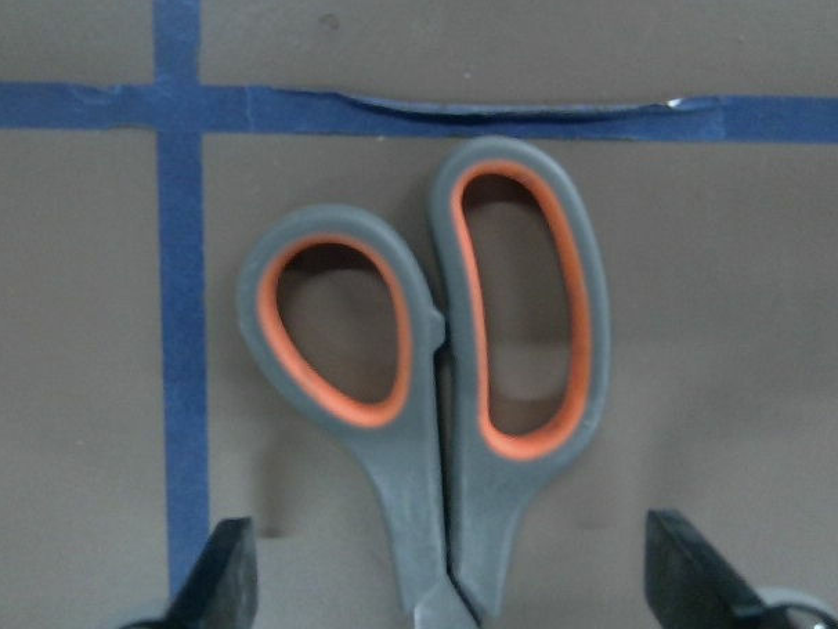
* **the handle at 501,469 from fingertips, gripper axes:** 1.1 centimetres to the right, 2.2 centimetres up, 1.5 centimetres back
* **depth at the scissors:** 14.6 centimetres
